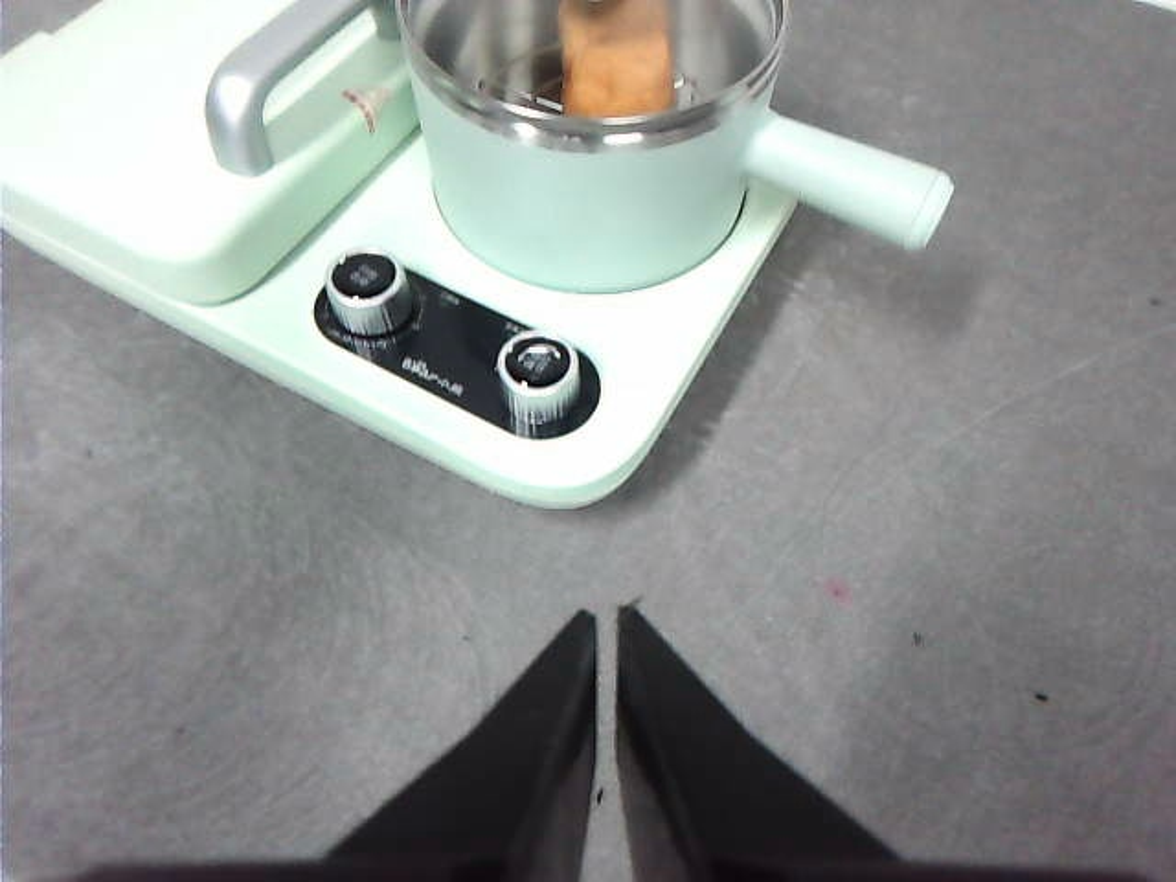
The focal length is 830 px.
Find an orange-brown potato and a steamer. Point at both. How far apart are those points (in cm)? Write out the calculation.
Orange-brown potato: pixel (614, 63), depth ≈ 33.6 cm
Steamer: pixel (588, 203), depth ≈ 32.8 cm
Gap across the image ≈ 5.9 cm
Depth gap = 33.6 - 32.8 = 0.8 cm
Straight-line distance = √(gap across the image² + depth gap²) = √(5.9² + 0.8²) = 6.0 cm
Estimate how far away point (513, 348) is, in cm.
33.5
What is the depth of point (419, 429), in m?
0.34
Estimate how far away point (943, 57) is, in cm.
56.0
